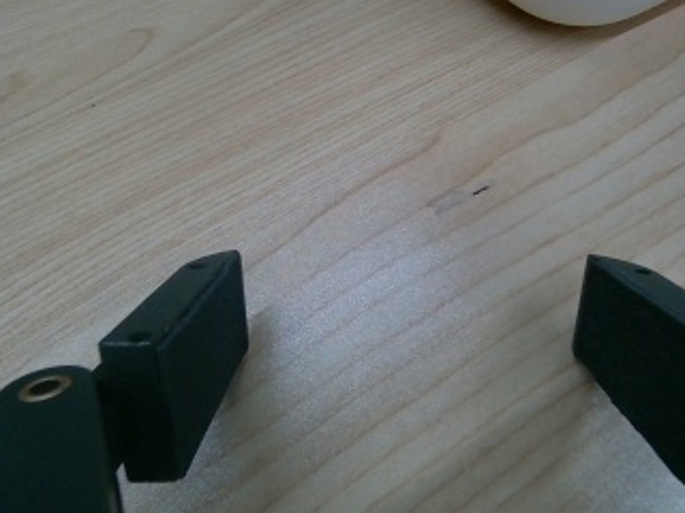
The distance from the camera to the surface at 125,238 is 4.7 inches.
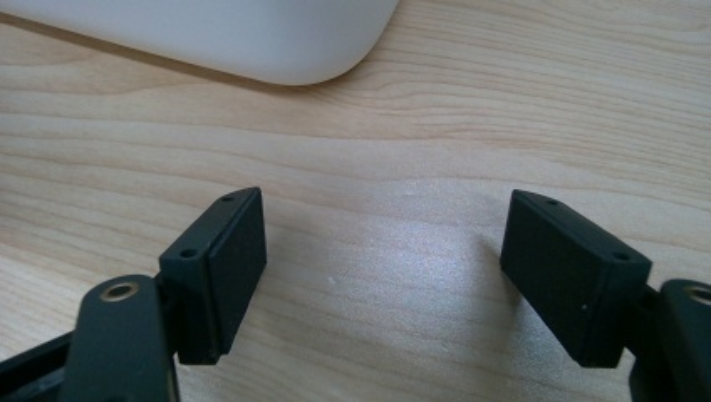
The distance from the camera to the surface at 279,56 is 4.5 inches.
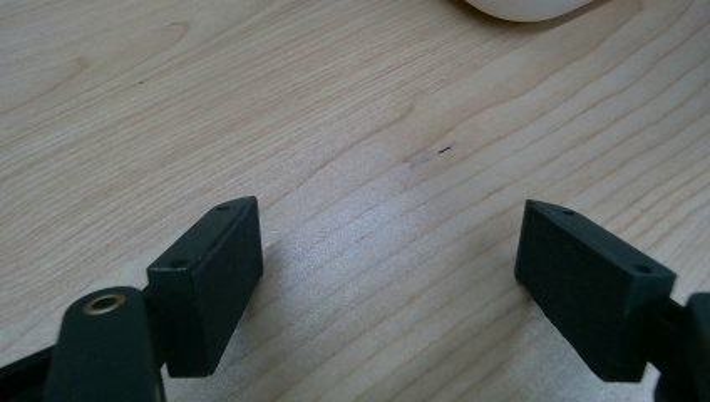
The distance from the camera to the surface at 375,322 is 3.8 inches.
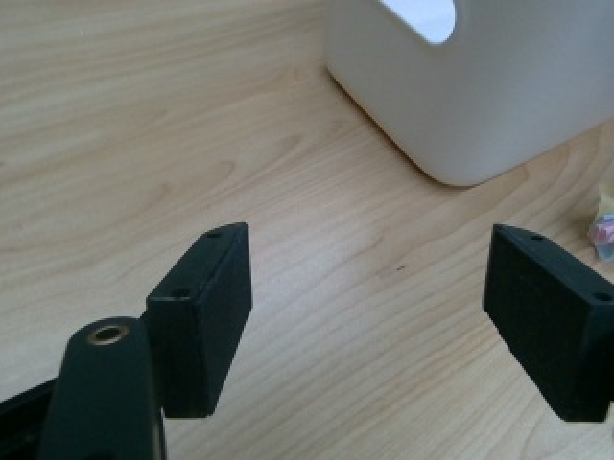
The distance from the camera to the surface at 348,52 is 10.8 inches.
